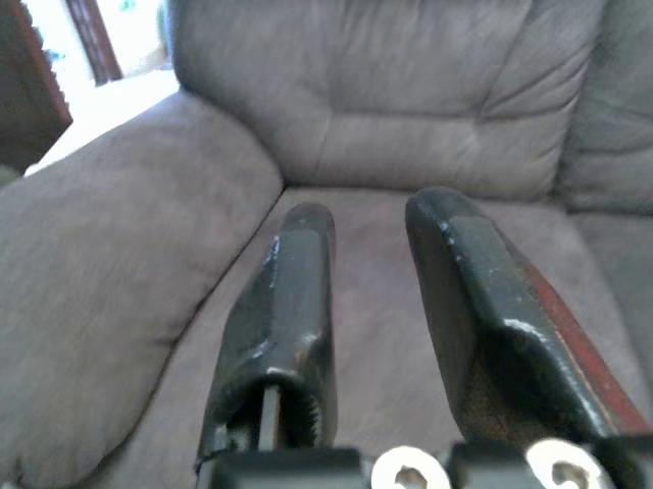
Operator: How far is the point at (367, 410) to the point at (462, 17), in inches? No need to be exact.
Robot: Approximately 22in
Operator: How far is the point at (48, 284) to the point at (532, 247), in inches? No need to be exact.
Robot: Approximately 22in
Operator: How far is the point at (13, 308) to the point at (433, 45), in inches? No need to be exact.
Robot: Approximately 24in
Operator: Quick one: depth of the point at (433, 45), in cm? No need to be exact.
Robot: Approximately 62cm
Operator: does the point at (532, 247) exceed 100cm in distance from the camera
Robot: Nope
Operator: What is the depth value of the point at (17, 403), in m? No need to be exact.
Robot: Approximately 0.31m
